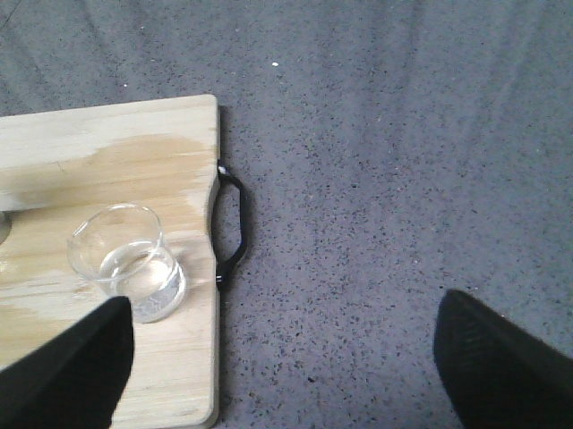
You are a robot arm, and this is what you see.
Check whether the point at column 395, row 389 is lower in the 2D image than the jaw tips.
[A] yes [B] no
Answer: A
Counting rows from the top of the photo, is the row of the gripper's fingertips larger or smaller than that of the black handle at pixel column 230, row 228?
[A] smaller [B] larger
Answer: B
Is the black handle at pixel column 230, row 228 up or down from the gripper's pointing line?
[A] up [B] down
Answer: B
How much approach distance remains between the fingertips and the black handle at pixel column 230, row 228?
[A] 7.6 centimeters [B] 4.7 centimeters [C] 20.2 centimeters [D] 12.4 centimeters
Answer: C
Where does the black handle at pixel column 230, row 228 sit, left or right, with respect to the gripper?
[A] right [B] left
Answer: B
